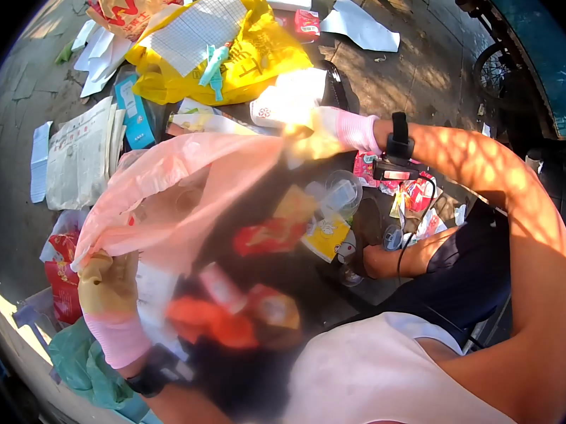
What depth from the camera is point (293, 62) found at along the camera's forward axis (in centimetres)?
44.8

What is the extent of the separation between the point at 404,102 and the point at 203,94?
628 mm

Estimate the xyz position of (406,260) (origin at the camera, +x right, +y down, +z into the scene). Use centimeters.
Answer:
(27.9, 10.7, 42.8)

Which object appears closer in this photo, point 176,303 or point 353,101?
point 176,303

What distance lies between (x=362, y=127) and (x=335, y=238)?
1.314 feet

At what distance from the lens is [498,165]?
0.530ft

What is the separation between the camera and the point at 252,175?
0.317 m

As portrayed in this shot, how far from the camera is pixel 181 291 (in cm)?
48.9

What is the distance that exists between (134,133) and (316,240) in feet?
1.828

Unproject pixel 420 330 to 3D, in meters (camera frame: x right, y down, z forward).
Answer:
(0.223, 0.192, 0.264)

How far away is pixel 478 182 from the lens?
0.643 feet

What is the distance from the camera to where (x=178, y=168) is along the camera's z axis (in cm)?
26.6

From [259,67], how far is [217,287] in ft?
1.791

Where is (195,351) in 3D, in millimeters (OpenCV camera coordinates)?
(-215, 325, 408)

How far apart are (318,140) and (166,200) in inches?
13.54

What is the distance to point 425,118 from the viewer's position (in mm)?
625

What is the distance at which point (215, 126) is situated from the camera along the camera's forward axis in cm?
45.8

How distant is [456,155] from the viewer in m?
0.200

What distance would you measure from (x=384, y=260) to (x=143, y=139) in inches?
26.27
